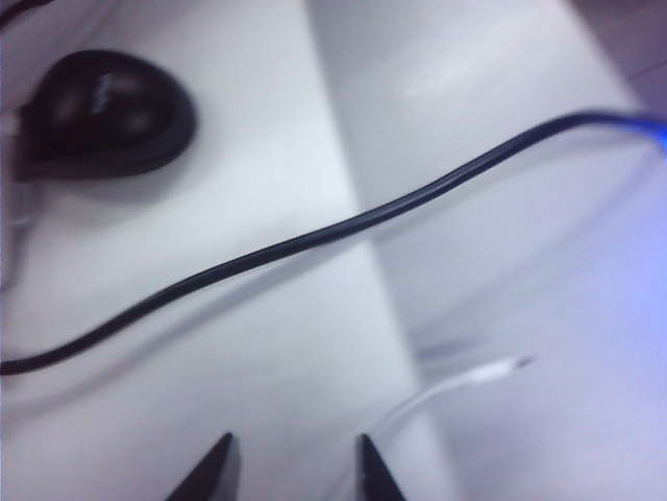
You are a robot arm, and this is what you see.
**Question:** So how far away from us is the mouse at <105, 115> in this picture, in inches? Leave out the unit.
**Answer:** 8.6

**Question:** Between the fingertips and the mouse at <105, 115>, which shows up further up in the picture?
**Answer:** the mouse at <105, 115>

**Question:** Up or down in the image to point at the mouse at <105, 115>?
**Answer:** up

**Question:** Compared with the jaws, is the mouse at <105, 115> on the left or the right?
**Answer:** left

